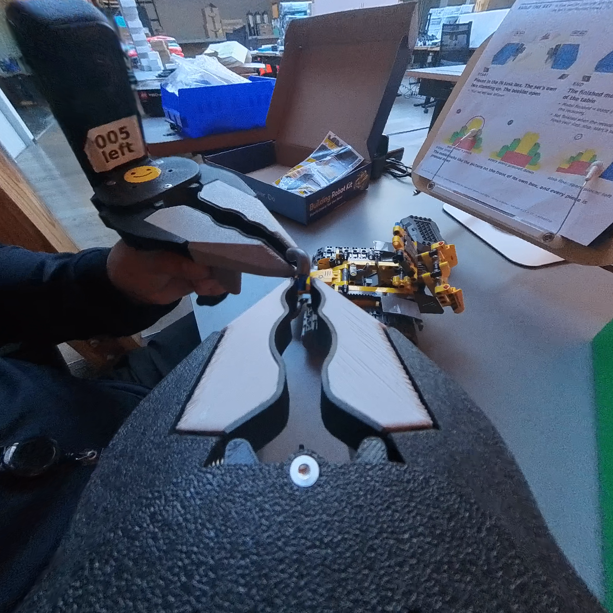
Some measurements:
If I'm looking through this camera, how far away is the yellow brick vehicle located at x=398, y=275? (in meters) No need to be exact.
Maybe 0.28 meters.

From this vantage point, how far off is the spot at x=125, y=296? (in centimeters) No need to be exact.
Around 24 centimeters.

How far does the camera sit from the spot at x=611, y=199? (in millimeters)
Around 297 millimeters.

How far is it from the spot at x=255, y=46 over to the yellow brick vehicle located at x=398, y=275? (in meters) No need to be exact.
About 6.40 meters apart.

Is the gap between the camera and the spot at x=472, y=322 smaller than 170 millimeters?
No

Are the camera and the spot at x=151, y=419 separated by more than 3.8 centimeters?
Yes

